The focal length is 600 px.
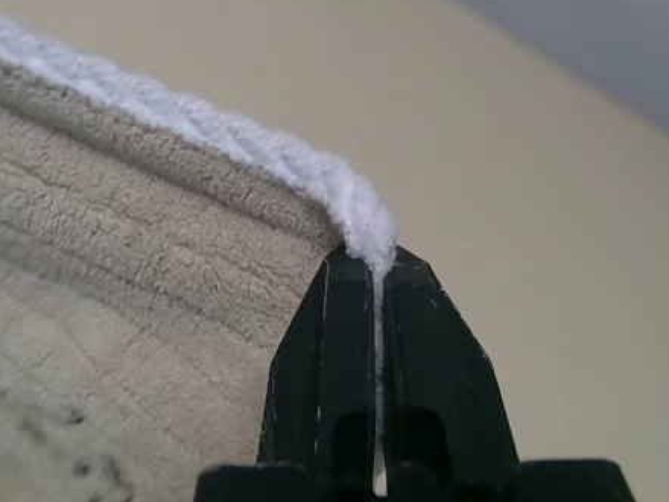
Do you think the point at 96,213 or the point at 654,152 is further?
the point at 654,152

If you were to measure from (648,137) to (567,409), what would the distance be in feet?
2.013

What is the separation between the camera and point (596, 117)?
837mm

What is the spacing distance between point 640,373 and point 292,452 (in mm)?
478

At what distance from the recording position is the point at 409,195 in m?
0.503

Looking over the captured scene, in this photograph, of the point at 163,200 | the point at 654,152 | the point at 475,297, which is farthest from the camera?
the point at 654,152

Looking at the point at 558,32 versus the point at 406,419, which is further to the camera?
the point at 558,32

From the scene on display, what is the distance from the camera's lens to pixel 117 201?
6.25 inches

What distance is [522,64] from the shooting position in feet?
2.802

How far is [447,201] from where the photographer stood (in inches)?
20.54

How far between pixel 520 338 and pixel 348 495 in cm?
39.8

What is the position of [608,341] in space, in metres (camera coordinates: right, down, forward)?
(0.220, 0.072, 0.492)

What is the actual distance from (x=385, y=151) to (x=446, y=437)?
47.0cm

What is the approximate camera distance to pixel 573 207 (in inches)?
24.50

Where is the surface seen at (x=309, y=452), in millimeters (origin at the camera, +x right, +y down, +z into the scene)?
(-3, 25, 77)

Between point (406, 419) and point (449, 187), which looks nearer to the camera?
point (406, 419)

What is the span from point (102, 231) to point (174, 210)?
21mm

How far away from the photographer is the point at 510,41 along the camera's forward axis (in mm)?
899

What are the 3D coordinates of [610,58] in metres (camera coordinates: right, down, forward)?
(0.417, -0.291, 0.899)

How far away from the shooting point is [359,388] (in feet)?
0.277

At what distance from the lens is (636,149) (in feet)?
2.691

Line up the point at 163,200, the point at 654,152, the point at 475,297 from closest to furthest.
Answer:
the point at 163,200 < the point at 475,297 < the point at 654,152

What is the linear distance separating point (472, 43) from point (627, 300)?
1.419 ft
